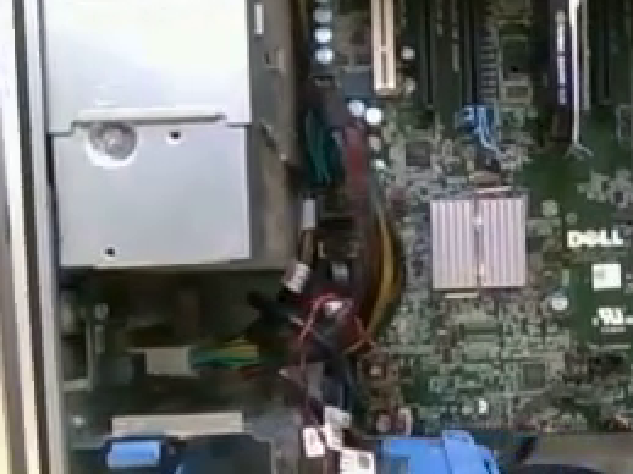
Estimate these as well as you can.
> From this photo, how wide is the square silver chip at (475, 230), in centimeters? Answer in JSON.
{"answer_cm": 4.5}
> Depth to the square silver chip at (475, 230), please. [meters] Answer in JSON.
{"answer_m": 0.456}
